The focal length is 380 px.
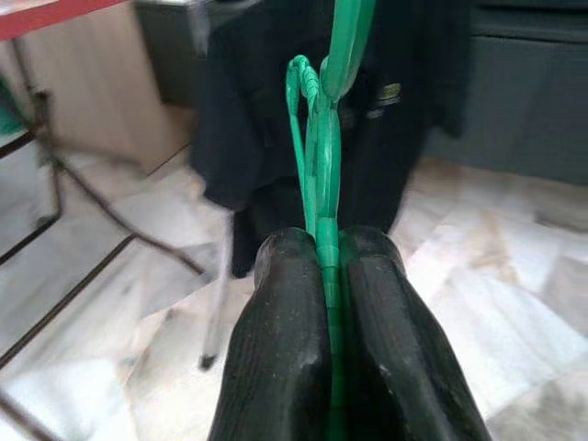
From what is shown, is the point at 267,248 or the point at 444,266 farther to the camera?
the point at 444,266

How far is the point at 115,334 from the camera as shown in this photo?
0.899 metres

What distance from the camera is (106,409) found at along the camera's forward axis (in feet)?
2.566

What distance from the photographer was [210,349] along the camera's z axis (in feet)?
2.712

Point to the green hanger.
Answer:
[322, 164]

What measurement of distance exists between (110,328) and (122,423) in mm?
235

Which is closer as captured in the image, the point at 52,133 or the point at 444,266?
the point at 52,133

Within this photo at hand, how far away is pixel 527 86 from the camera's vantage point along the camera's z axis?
0.836 metres

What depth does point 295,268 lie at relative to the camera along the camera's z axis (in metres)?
0.071

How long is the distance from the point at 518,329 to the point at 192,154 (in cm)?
84.7

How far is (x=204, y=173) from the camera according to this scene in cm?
46.1

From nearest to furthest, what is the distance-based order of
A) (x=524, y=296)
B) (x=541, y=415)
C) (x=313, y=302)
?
(x=313, y=302) < (x=541, y=415) < (x=524, y=296)

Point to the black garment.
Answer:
(276, 110)

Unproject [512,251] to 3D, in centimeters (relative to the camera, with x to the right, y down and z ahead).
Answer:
(61.5, 8.3, 106.7)

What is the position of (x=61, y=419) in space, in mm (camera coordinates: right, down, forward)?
(-491, 408, 769)

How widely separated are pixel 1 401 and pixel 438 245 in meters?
1.075

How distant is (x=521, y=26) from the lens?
2.672 feet

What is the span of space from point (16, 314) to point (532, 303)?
130.2 cm

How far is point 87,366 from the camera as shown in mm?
845
